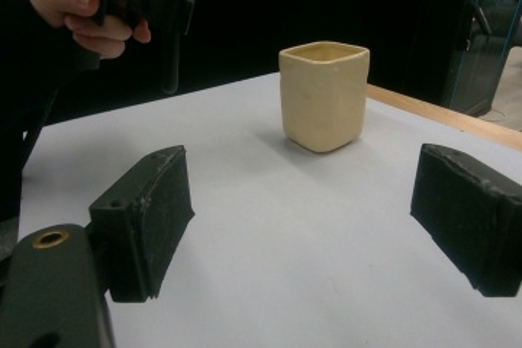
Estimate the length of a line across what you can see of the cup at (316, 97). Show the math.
Actual span ~ 10.1 cm
Endpoints: (280, 97), (366, 97)
Span in pixels = 366 - 280 = 86 px
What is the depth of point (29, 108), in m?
0.328
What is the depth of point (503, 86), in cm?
258.5
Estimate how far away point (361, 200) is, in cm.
30.5
